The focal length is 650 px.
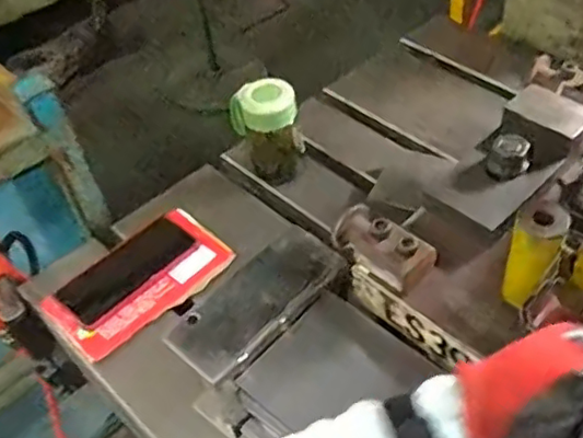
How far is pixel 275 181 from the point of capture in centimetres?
87.9

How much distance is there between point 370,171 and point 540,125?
277mm

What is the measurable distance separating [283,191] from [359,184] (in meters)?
0.102

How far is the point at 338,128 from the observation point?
0.874 m

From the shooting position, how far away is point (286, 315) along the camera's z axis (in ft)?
1.902

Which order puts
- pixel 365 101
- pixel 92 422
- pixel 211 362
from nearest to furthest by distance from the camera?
1. pixel 211 362
2. pixel 365 101
3. pixel 92 422

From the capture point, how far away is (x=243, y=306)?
22.97 inches

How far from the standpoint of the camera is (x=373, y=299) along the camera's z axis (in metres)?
0.597

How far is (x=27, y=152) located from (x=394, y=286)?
683 mm

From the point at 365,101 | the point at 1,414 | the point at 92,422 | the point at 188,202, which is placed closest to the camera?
the point at 188,202

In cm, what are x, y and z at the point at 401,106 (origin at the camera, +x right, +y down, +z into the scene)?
(17.8, -18.0, 103.7)

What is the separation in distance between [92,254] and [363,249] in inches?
15.57

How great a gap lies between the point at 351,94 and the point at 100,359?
1.868 feet

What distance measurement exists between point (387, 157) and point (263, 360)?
15.21 inches

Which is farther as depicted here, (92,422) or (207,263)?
(92,422)

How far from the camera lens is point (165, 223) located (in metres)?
0.820

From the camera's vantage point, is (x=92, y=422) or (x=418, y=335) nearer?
(x=418, y=335)

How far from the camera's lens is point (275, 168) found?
875 millimetres

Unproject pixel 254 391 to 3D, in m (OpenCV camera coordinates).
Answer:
(-0.032, 0.152, 0.574)

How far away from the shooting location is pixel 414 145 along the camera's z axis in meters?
0.875

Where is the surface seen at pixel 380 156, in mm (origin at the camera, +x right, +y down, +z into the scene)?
(120, -84, 868)

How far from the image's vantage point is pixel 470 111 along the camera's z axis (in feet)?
3.344
